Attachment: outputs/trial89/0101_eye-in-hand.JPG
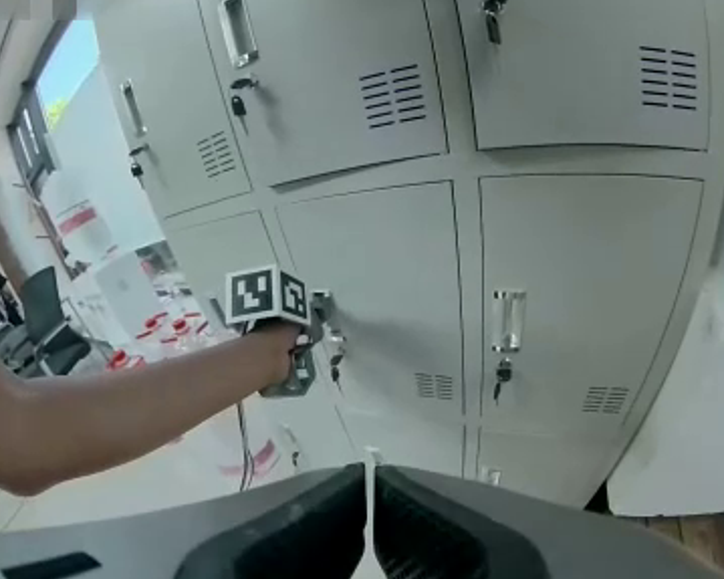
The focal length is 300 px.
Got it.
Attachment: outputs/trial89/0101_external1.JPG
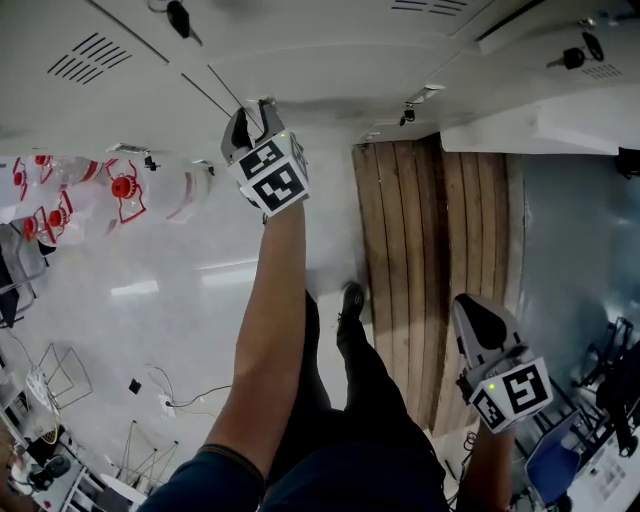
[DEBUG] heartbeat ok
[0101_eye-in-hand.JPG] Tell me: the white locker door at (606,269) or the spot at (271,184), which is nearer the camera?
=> The white locker door at (606,269).
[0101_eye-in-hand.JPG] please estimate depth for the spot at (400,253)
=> 16 inches.
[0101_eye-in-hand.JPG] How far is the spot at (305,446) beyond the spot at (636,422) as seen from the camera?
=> 19 inches.
